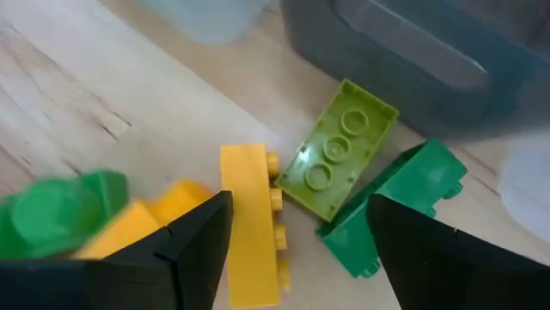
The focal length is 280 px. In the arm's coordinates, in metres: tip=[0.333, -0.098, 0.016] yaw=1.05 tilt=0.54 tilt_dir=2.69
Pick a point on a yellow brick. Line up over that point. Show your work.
Yellow brick: at (250, 226)
Where the gripper would land: (300, 204)
Error right in the image: about -0.021 m
Error up in the image: about -0.008 m
Image right, in the arm's axes = (cos(yaw), sin(yaw)) = (cos(1.05), sin(1.05)) = (0.498, 0.867)
Image up, in the arm's axes = (-sin(yaw), cos(yaw)) = (-0.867, 0.498)
Move = error right * image right + error up * image up = -0.021 * (0.498, 0.867) + (-0.008) * (-0.867, 0.498) = (-0.004, -0.022) m
Target = tip + move = (0.333, -0.098) + (-0.004, -0.022) = (0.329, -0.120) m
Distance to move = sqrt((-0.004)^2 + (-0.022)^2) = 0.022 m
Already lined up (within 0.02 m)? 0.022 >= 0.02, so no
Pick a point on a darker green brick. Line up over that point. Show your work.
Darker green brick: at (406, 186)
Where the gripper would land: (300, 204)
Error right in the image: about 0.041 m
Error up in the image: about 0.006 m
Image right, in the arm's axes = (cos(yaw), sin(yaw)) = (cos(1.05), sin(1.05)) = (0.498, 0.867)
Image up, in the arm's axes = (-sin(yaw), cos(yaw)) = (-0.867, 0.498)
Move = error right * image right + error up * image up = 0.041 * (0.498, 0.867) + 0.006 * (-0.867, 0.498) = (0.015, 0.039) m
Target = tip + move = (0.333, -0.098) + (0.015, 0.039) = (0.348, -0.059) m
Distance to move = sqrt(0.015^2 + 0.039^2) = 0.042 m
Already lined up (within 0.02 m)? 0.042 >= 0.02, so no
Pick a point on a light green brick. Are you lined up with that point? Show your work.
Light green brick: at (341, 148)
Where the gripper would land: (300, 204)
Error right in the image: about 0.020 m
Error up in the image: about 0.026 m
Image right, in the arm's axes = (cos(yaw), sin(yaw)) = (cos(1.05), sin(1.05)) = (0.498, 0.867)
Image up, in the arm's axes = (-sin(yaw), cos(yaw)) = (-0.867, 0.498)
Move = error right * image right + error up * image up = 0.020 * (0.498, 0.867) + 0.026 * (-0.867, 0.498) = (-0.013, 0.030) m
Target = tip + move = (0.333, -0.098) + (-0.013, 0.030) = (0.320, -0.068) m
Distance to move = sqrt((-0.013)^2 + 0.030^2) = 0.033 m
Lined up (within 0.02 m)? 0.033 >= 0.02, so no
